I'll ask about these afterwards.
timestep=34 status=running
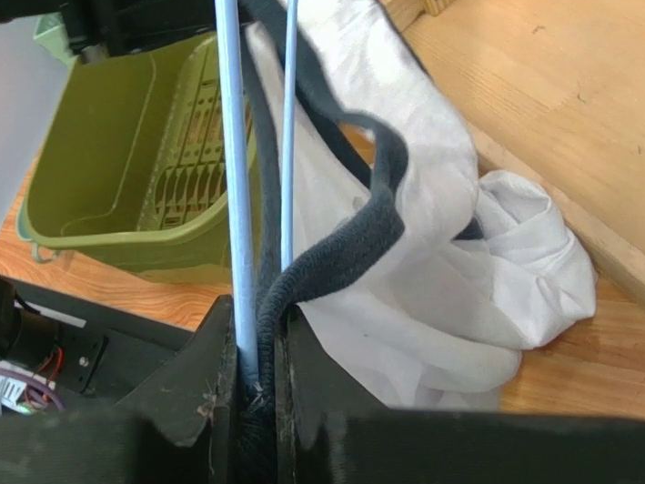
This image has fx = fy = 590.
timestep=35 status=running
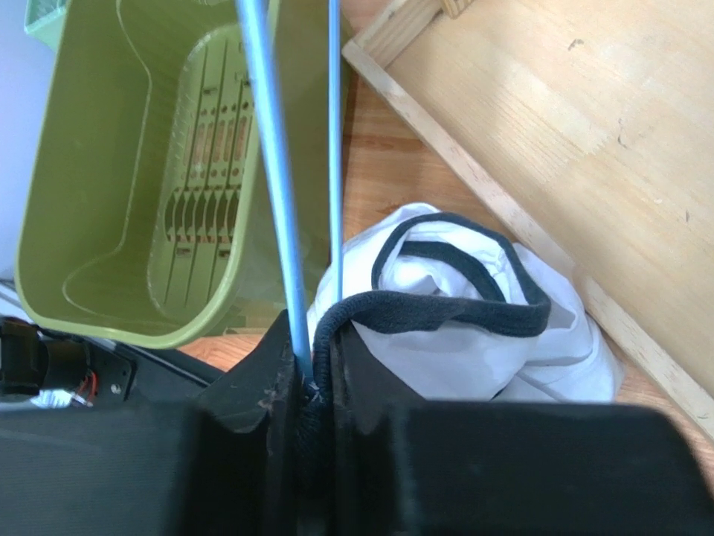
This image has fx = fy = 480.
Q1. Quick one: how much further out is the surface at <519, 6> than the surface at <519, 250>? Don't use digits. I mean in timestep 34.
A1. twenty-one centimetres

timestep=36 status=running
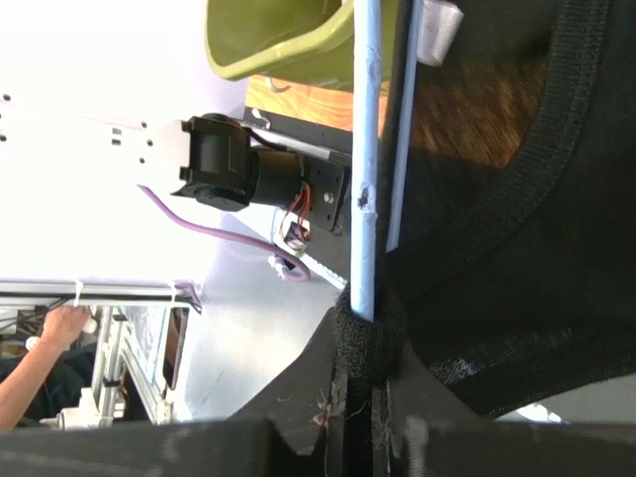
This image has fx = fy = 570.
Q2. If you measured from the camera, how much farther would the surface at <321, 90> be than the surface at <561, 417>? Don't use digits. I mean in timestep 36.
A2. thirty-one centimetres

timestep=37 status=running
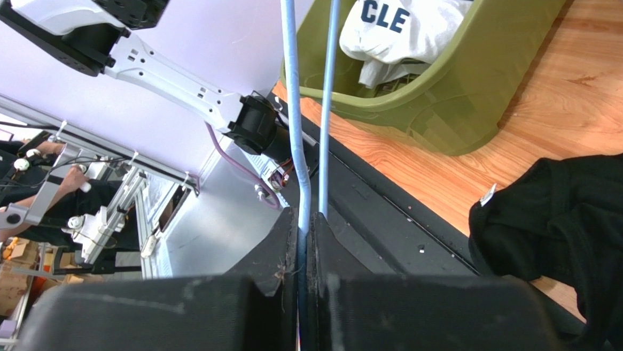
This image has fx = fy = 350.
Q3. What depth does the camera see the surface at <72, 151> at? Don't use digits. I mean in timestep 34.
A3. sixty-one centimetres

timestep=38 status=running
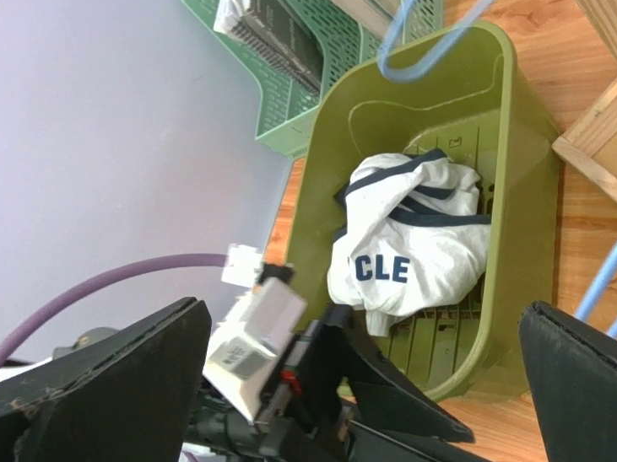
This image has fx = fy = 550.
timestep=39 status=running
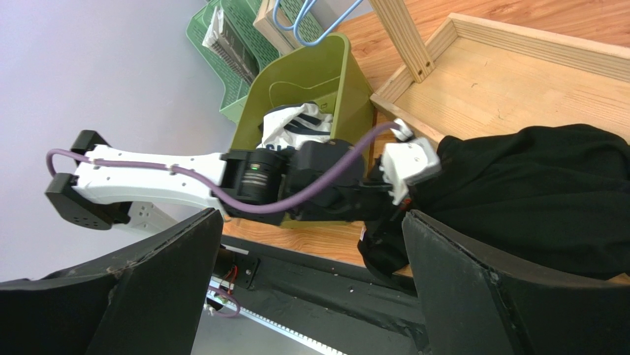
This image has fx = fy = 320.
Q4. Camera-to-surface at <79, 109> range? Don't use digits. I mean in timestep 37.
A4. seventy-four centimetres

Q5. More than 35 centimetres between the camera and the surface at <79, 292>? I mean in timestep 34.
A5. yes

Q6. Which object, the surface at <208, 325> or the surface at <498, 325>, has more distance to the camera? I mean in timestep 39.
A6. the surface at <208, 325>

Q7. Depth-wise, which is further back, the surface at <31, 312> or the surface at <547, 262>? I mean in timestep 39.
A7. the surface at <547, 262>

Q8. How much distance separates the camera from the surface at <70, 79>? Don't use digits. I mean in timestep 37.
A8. seventy centimetres

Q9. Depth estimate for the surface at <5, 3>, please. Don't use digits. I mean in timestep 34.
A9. twenty-eight centimetres

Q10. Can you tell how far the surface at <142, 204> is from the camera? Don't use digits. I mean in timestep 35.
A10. fifty-four centimetres

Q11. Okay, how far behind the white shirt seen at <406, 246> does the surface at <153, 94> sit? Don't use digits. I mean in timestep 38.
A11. thirty-five centimetres

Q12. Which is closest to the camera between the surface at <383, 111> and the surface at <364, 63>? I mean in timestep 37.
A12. the surface at <383, 111>

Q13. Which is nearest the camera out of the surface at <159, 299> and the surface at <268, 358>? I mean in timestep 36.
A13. the surface at <268, 358>

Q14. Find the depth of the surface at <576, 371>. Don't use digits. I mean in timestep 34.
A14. forty-five centimetres

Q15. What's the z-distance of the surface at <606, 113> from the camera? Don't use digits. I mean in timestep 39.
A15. forty-three centimetres

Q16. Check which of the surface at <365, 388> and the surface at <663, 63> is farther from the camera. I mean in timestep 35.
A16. the surface at <663, 63>

